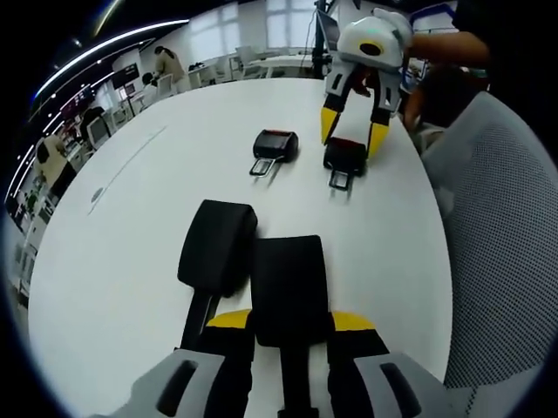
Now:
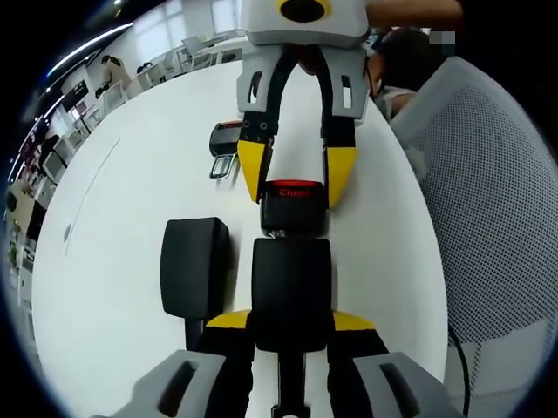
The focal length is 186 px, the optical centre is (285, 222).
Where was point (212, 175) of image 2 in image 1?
[251, 172]
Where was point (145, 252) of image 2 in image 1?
[172, 227]
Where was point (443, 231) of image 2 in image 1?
[457, 260]
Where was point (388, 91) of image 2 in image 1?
[425, 127]
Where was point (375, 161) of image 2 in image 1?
[401, 186]
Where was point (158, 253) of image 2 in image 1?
[184, 230]
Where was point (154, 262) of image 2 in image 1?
[179, 236]
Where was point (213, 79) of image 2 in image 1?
[262, 91]
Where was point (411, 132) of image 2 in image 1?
[439, 165]
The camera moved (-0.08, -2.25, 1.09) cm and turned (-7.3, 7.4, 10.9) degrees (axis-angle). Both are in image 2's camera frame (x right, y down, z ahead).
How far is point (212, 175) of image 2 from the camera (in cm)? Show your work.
Match in image 1: (251, 172)
Lens distortion: too large to triangulate
Depth ≈ 18.2 cm
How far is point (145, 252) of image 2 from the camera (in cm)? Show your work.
Match in image 1: (172, 227)
Lens distortion: too large to triangulate
Depth ≈ 15.2 cm
